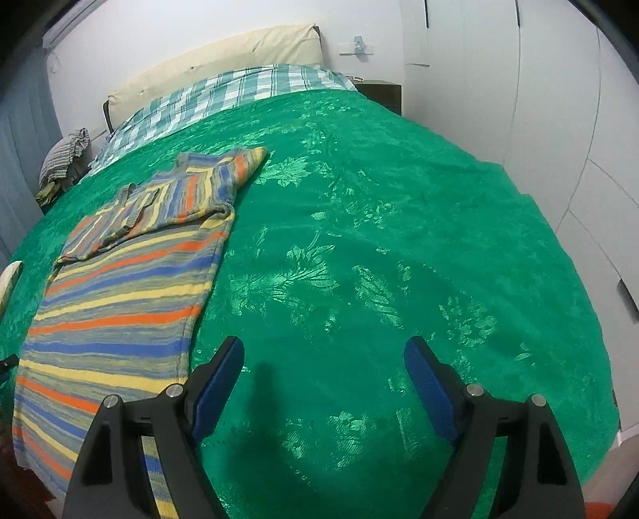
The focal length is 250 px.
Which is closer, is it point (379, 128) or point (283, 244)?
point (283, 244)

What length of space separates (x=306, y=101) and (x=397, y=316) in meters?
0.75

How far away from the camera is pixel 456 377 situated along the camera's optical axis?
78mm

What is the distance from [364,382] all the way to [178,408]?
98mm

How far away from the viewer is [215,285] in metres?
0.18

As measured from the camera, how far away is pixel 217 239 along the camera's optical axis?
0.21 meters

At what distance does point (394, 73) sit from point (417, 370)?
200.9 centimetres

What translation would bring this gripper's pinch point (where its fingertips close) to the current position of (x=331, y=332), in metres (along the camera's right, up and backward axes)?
(0.004, 0.001, -0.020)

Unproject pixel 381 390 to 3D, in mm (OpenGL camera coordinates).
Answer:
(32, -63, -124)

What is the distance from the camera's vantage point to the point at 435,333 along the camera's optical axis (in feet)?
0.46

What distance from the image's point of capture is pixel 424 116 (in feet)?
4.24

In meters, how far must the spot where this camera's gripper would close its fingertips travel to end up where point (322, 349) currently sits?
0.02

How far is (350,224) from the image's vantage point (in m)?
0.21

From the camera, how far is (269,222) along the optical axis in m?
0.23

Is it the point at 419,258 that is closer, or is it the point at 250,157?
the point at 419,258

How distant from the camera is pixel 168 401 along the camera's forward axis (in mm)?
63

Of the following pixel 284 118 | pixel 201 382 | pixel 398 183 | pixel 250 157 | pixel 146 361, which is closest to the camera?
pixel 201 382

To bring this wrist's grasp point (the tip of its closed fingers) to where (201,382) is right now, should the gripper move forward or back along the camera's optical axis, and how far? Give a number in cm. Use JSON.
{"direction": "back", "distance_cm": 5.4}

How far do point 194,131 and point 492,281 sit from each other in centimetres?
85.4

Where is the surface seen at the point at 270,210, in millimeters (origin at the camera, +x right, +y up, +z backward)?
(-52, 65, -237)

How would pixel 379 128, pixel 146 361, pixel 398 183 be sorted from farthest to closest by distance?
pixel 379 128
pixel 398 183
pixel 146 361

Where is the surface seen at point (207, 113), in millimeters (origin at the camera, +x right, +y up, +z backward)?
(-551, 777, -898)

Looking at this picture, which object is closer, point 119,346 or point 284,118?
point 119,346

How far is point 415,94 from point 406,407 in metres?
1.88

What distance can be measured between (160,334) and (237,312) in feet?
0.21

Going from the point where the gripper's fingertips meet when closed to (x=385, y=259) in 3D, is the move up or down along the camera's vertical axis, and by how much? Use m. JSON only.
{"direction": "up", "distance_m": 0.049}

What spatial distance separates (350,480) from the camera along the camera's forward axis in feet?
0.31
